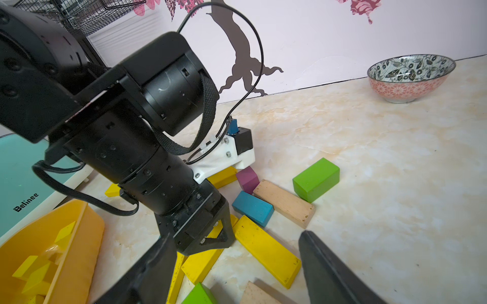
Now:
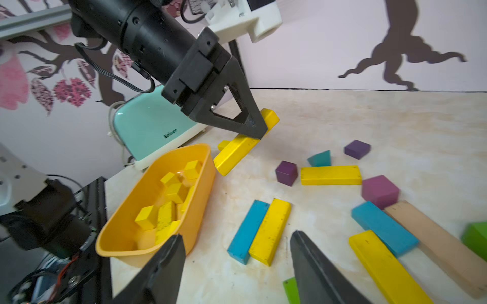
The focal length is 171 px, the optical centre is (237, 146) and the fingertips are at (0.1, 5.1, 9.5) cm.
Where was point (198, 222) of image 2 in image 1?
[83, 298]
